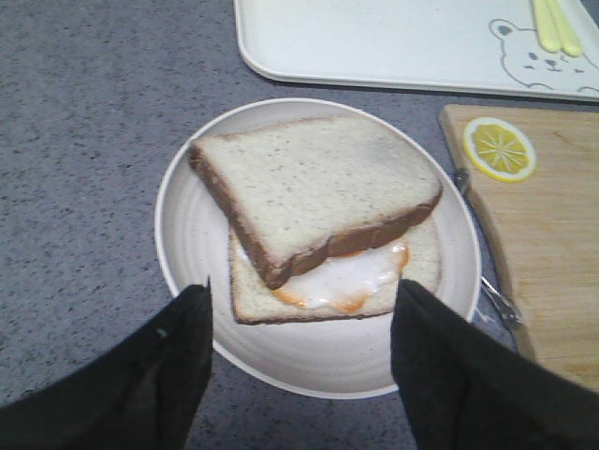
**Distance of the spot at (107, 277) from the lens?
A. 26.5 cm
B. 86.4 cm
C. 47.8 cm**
A. 26.5 cm

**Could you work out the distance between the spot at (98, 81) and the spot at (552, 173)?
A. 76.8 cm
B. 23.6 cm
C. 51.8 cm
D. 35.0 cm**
D. 35.0 cm

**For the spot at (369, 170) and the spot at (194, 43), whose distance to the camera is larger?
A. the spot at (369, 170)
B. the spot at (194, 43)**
B. the spot at (194, 43)

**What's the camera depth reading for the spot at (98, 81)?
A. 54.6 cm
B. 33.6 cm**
B. 33.6 cm

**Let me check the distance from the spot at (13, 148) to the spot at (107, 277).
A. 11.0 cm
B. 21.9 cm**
A. 11.0 cm

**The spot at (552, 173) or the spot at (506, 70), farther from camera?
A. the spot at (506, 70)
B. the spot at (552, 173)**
A. the spot at (506, 70)

